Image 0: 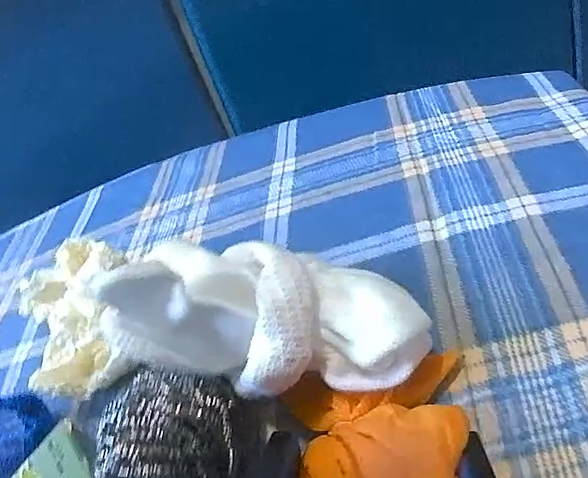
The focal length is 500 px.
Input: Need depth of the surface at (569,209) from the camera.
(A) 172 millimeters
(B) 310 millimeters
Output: (A)
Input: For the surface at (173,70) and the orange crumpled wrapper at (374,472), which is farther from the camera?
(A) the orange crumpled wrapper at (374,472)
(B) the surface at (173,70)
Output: (B)
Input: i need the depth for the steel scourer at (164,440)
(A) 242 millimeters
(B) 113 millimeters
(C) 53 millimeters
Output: (B)
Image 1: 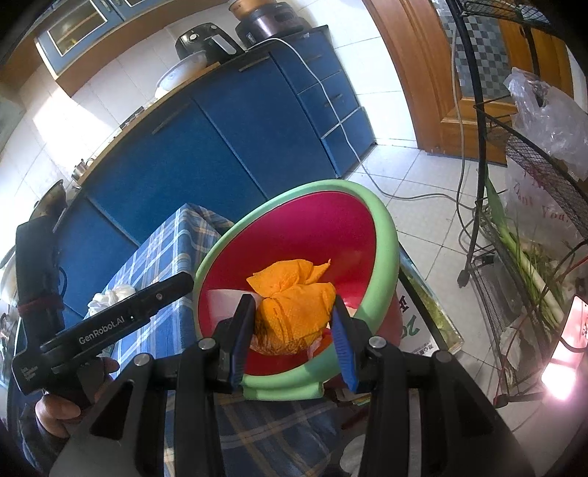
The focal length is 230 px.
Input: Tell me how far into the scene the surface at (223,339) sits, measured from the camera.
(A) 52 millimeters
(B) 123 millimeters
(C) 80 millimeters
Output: (C)
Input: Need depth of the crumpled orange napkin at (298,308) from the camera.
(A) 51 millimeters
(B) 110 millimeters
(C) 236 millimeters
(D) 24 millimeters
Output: (B)
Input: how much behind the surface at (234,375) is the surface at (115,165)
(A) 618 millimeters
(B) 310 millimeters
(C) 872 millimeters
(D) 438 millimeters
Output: (D)
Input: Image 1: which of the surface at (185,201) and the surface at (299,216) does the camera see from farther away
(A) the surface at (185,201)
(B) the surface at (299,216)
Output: (A)
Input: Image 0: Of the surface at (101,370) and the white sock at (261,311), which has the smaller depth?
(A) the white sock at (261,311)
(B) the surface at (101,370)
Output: (A)
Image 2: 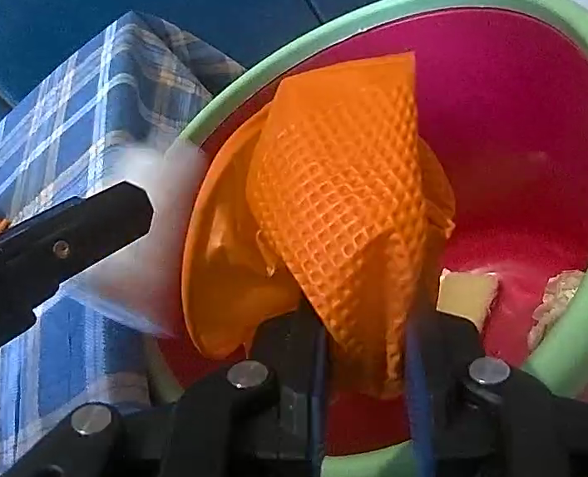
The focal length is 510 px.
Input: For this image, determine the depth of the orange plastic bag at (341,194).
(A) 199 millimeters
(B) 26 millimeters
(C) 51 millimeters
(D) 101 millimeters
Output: (D)
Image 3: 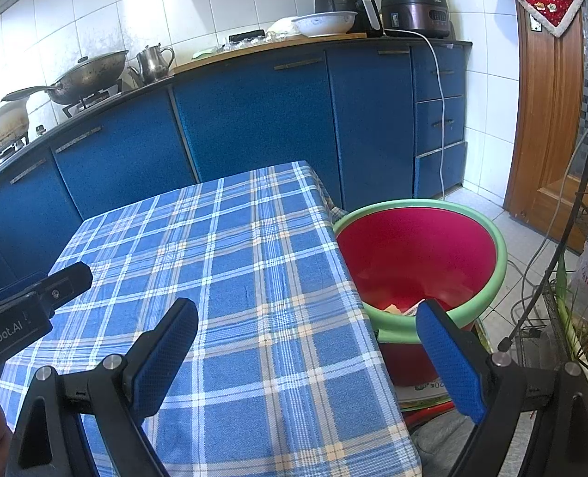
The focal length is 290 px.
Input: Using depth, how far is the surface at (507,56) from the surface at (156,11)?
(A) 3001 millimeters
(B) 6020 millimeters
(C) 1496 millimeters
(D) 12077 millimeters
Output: (C)
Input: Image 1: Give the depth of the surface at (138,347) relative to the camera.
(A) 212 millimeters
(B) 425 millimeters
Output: (A)
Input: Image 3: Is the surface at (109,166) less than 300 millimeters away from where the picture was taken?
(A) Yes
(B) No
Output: (B)
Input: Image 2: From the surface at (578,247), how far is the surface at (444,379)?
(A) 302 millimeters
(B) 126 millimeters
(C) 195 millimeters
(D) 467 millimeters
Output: (A)
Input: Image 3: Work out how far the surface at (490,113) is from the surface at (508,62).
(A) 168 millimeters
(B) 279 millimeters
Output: (B)
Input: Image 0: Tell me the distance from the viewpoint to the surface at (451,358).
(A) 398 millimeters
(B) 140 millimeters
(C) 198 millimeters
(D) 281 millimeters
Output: (B)
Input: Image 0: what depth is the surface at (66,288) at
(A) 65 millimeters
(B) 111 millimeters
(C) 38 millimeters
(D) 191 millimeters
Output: (D)
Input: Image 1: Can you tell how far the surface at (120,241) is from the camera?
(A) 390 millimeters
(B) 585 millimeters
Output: (B)
